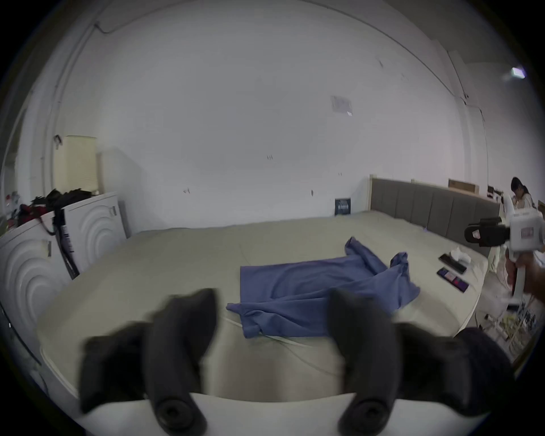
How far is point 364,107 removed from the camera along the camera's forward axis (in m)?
1.16

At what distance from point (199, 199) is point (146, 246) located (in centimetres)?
51.6

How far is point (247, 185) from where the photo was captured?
1.17m

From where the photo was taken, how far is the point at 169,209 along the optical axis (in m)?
1.10

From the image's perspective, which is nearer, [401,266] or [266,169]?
[401,266]

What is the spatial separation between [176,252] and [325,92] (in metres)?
1.62

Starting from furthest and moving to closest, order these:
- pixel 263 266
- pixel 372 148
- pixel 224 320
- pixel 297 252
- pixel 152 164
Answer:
pixel 372 148 → pixel 152 164 → pixel 297 252 → pixel 263 266 → pixel 224 320

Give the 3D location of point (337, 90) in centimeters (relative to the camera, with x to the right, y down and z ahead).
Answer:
(58.6, -116.8, 108.1)

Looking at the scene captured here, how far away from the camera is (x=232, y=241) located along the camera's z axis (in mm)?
858

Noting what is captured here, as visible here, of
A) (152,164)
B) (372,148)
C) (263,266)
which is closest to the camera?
(263,266)

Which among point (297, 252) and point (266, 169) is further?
point (266, 169)

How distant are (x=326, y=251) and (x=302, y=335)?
1.438 feet

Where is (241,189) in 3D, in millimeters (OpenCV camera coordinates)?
(-229, -215, 1174)

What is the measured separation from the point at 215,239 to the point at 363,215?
1155 mm

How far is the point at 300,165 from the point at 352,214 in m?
0.62

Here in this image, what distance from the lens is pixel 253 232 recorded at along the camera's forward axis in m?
0.98

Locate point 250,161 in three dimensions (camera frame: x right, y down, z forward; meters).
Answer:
(-0.164, -0.422, 1.132)

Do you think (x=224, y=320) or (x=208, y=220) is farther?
(x=208, y=220)

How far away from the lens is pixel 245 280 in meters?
0.51

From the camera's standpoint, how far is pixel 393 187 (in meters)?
1.02

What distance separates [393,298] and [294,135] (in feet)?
3.92

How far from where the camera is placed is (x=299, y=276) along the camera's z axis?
530mm

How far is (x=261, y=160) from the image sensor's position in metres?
1.15
